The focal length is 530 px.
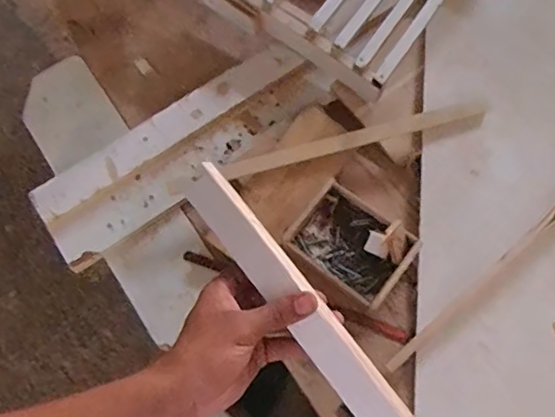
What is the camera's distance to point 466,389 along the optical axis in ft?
2.028

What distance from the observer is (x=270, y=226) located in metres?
0.678

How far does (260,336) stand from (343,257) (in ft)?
0.932

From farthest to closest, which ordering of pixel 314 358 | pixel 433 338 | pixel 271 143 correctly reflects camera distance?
1. pixel 271 143
2. pixel 433 338
3. pixel 314 358

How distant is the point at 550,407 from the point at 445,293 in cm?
17.4

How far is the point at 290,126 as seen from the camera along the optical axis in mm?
705

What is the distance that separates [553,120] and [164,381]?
1.918 feet

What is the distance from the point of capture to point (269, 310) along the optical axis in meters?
0.402

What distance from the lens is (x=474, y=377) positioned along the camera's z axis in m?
0.621

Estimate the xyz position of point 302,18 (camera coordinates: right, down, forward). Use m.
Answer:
(0.034, -0.252, 0.704)

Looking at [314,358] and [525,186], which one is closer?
[314,358]

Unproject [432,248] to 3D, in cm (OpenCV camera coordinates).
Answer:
(19.6, 5.1, 66.2)

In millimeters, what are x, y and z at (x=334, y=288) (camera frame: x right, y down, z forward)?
(71, 100, 658)

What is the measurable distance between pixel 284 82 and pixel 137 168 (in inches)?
9.13

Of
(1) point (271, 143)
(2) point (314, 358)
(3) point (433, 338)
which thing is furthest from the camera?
(1) point (271, 143)

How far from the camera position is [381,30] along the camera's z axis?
67.1 cm

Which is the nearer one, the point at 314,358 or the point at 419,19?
the point at 314,358

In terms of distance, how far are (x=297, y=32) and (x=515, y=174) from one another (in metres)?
0.342

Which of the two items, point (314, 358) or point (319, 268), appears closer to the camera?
point (314, 358)

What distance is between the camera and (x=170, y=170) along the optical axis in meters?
0.719

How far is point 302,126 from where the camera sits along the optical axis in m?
0.704

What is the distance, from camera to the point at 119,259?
2.299 ft

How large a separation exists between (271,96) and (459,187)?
0.283 m
